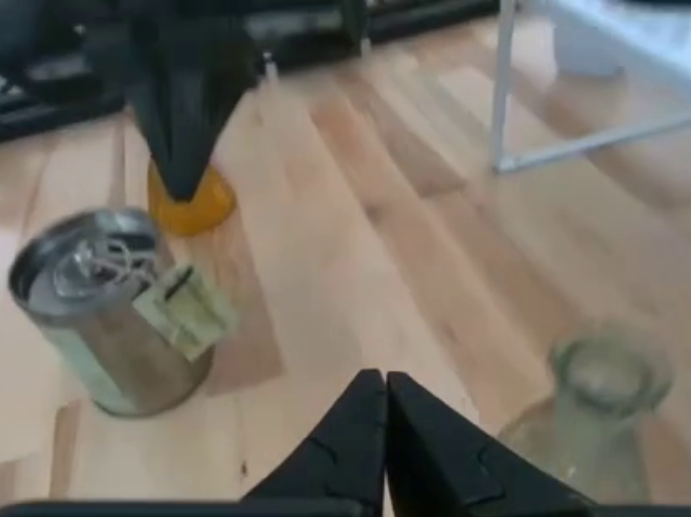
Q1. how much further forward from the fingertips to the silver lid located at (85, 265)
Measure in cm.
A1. I'd say 14.8 cm.

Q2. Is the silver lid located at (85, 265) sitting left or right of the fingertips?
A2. I'd say left.

